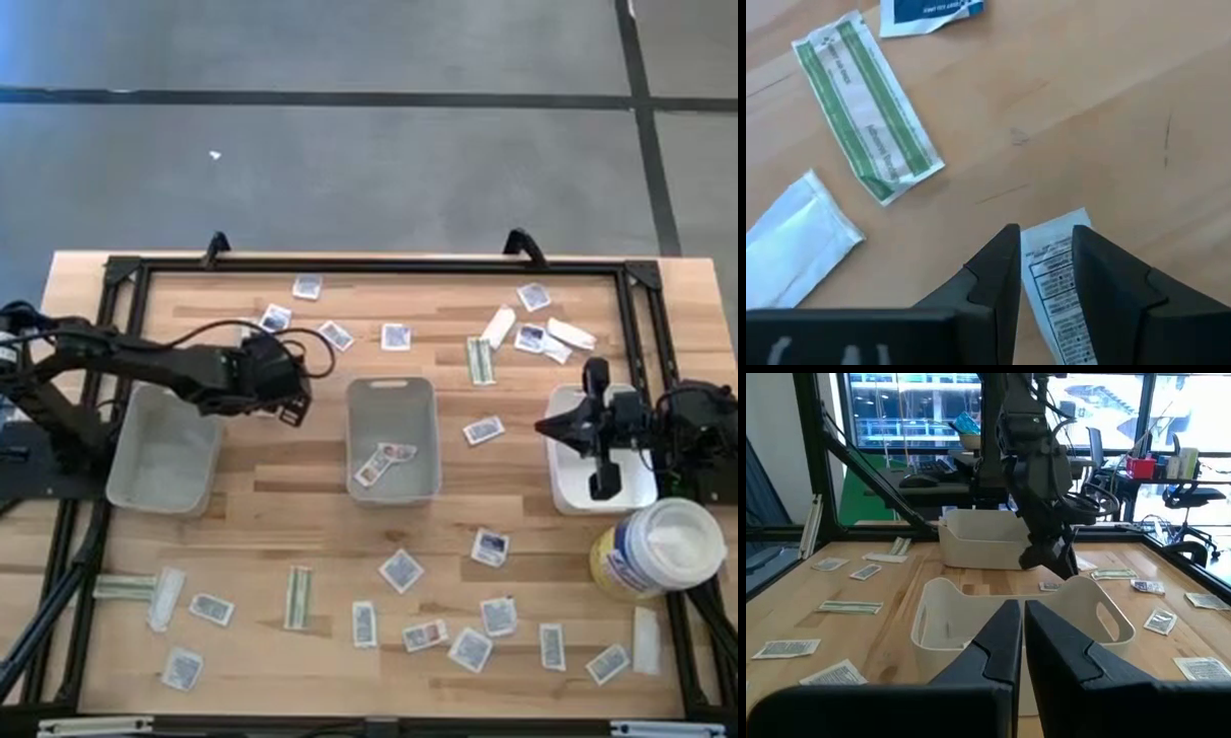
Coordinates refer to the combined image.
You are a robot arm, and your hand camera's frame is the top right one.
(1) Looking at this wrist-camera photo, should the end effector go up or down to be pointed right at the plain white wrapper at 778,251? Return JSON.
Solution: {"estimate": "down"}
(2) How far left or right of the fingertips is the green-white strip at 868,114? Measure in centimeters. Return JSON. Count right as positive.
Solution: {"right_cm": -7.3}
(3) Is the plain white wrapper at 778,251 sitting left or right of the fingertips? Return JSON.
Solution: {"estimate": "left"}
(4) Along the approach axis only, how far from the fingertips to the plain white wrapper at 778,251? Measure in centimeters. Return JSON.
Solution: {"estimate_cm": 1.8}
